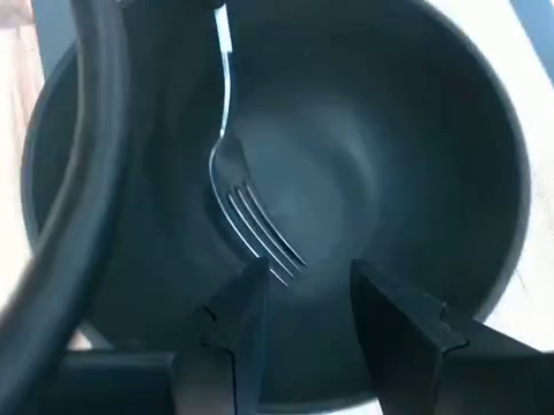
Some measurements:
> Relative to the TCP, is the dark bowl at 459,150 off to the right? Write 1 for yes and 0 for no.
1
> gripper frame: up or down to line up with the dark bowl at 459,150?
It's up.
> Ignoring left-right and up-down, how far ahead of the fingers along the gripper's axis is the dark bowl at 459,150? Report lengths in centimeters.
It's 4.8 cm.
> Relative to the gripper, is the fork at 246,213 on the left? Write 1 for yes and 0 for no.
1
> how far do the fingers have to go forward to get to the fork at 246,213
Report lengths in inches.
That'd be 2.6 in.
